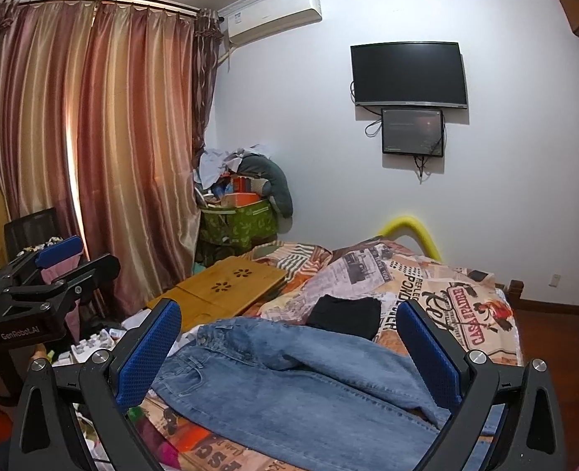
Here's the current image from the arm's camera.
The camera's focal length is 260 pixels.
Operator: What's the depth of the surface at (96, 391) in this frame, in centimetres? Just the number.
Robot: 4.9
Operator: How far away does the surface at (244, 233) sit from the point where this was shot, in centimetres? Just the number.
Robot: 179.4
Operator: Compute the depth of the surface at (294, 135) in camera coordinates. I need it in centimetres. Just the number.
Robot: 186.0
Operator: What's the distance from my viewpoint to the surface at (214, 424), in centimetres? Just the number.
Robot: 32.0
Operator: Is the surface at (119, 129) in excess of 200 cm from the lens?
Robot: No
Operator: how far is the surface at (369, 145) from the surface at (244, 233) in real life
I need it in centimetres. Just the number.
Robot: 106.0
